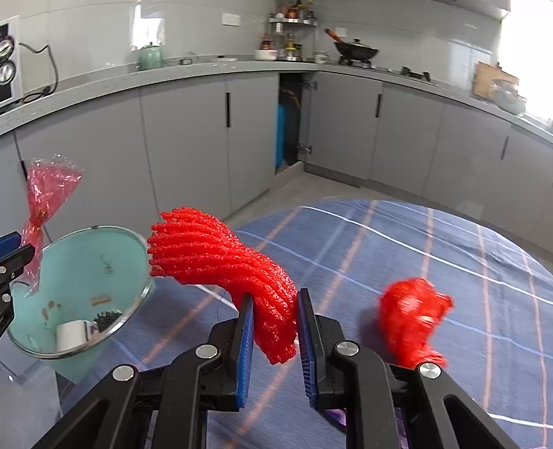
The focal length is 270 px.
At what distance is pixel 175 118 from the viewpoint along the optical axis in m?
0.851

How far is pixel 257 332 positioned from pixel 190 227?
0.234 feet

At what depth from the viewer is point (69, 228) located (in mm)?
633

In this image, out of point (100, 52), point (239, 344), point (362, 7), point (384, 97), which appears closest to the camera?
point (239, 344)

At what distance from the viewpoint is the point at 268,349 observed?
112 millimetres

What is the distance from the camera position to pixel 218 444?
0.134m

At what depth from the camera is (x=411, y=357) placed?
0.577 feet

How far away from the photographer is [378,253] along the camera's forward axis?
30.9cm

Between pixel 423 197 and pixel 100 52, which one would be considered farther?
pixel 423 197

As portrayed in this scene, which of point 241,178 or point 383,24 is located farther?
point 383,24

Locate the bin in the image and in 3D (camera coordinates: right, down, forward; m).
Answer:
[116, 251], at (-0.245, 0.040, 0.368)

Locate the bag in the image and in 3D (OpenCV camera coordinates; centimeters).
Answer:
[47, 193], at (-18.8, -2.7, 16.6)

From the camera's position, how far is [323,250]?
308 mm

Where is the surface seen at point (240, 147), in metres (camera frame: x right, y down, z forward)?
(-0.167, -0.360, 1.238)

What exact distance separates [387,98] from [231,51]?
3.639ft

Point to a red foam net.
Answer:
(227,259)

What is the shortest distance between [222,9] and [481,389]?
2089mm

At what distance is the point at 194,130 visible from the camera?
3.109 ft

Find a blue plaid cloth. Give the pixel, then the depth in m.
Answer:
(475, 277), 0.276 m

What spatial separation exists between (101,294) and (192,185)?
71.8 cm

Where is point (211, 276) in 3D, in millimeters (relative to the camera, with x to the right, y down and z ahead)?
(-32, 26, 130)
